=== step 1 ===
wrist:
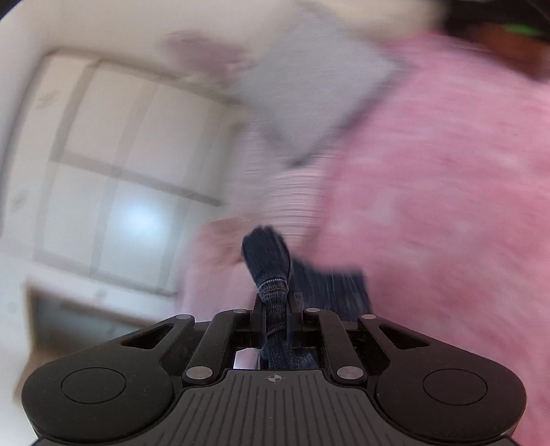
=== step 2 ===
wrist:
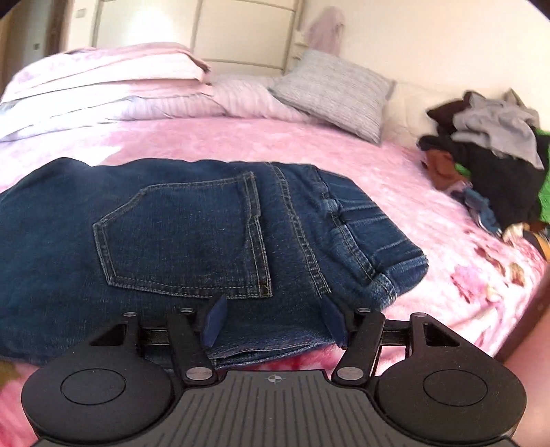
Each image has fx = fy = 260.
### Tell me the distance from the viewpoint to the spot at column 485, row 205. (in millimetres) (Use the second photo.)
367 mm.

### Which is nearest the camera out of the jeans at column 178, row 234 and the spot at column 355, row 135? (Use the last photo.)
The jeans at column 178, row 234.

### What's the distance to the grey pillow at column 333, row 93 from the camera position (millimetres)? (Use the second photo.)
758 mm.

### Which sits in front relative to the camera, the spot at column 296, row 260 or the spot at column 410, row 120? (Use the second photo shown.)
The spot at column 296, row 260.

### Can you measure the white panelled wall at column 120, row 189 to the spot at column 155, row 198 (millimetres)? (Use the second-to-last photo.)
310 mm.

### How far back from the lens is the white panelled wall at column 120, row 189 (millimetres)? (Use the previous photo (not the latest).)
1753 mm.

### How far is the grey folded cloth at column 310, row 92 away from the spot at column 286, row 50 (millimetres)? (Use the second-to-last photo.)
149 mm.

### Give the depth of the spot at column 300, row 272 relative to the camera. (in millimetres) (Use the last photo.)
166 mm.

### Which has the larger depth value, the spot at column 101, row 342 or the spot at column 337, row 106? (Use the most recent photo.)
The spot at column 337, row 106.

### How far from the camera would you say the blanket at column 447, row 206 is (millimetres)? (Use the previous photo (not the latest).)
374 mm.

